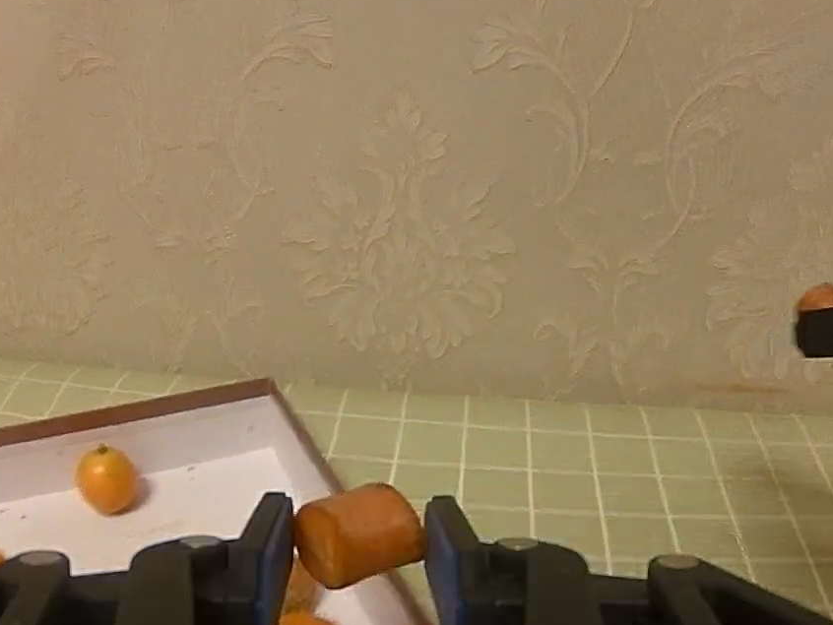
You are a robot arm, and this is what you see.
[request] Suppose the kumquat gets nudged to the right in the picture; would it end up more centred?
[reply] yes
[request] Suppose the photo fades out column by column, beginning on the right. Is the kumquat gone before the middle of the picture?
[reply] no
